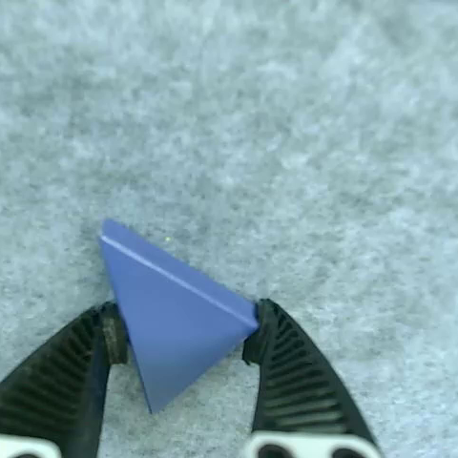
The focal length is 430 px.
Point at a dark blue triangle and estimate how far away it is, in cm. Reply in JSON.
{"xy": [183, 319], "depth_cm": 10.5}
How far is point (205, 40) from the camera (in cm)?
8.0
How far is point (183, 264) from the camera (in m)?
0.104
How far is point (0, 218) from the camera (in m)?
0.102
